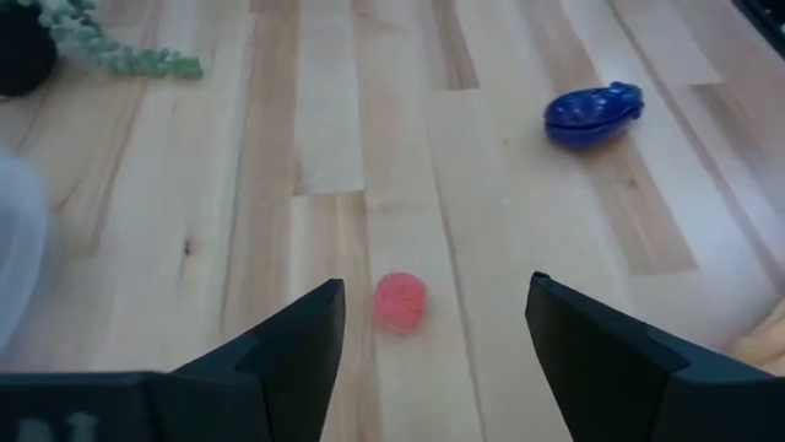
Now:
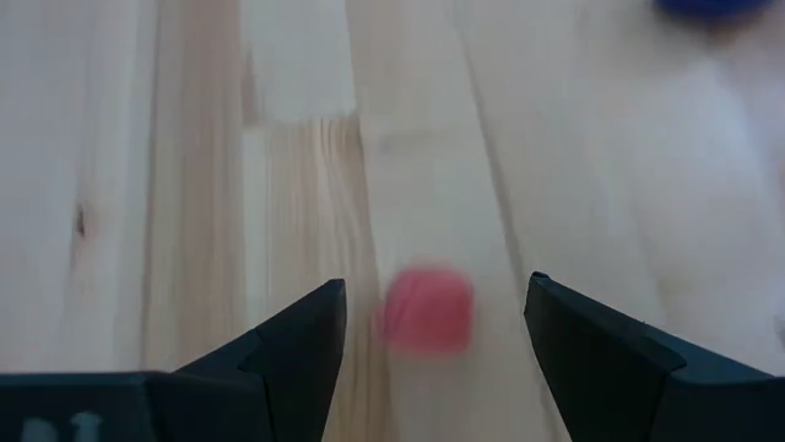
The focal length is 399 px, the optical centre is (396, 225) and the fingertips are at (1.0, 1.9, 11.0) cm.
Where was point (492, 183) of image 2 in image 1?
[444, 236]
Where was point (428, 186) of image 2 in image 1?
[406, 234]
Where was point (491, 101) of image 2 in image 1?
[446, 188]
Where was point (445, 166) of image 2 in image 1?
[417, 224]
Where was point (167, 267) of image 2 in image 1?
[240, 276]
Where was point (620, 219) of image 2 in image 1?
[521, 259]
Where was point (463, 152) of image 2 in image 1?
[428, 217]
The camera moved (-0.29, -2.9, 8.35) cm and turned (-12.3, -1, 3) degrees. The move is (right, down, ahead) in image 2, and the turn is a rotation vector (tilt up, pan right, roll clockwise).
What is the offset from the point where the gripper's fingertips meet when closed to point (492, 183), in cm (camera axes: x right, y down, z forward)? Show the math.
Same point in image 1: (444, 236)
Lens distortion: small
Corrected for the turn = (444, 236) rotated by (12.3, 1, -3) degrees = (450, 147)
Disparity in x = 450 − 492 = -42 px
Pixels from centre = 450 − 396 = 54 px
Depth = (focal length × move right − pixels from centre × move ahead) ÷ disparity = (399 × (-0.29) − 54 × 8.35) ÷ (-42) = (-115.71 − 450.9) ÷ (-42) = -566.61 ÷ (-42) = 13.5 cm
Right of the camera = (x − centre x) × depth ÷ focal length = (492 − 396) × 13.5 ÷ 399 = 3.2 cm
Down from the camera = (y − centre y) × depth ÷ focal length = (183 − 225) × 13.5 ÷ 399 = -1.4 cm
From the fingertips = (right, down, depth) − fingertips = (3.2, -1.4, 13.5) − (1.0, 1.9, 11.0) = (2.2, -3.3, 2.5) cm
Is that point where the fingertips would close? no
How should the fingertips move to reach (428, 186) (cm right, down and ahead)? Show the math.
Same point in image 1: (406, 234)
Lens distortion: small
Corrected for the turn = (406, 234) rotated by (12.3, 1, -3) degrees = (411, 147)
Disparity in y = 147 − 186 = -39 px
Pixels from centre = 147 − 225 = -78 px
Depth = (focal length × move down − pixels from centre × move ahead) ÷ disparity = (399 × (-2.9) − (-78) × 8.35) ÷ (-39) = (-1157.1 − (-651.3)) ÷ (-39) = -505.8 ÷ (-39) = 13.0 cm
Right of the camera = (x − centre x) × depth ÷ focal length = (428 − 396) × 13.0 ÷ 399 = 1.0 cm
Down from the camera = (y − centre y) × depth ÷ focal length = (186 − 225) × 13.0 ÷ 399 = -1.3 cm
From the fingertips = (right, down, depth) − fingertips = (1.0, -1.3, 13.0) − (1.0, 1.9, 11.0) = (0.0, -3.2, 2.0) cm
Is that point where the fingertips would close? no
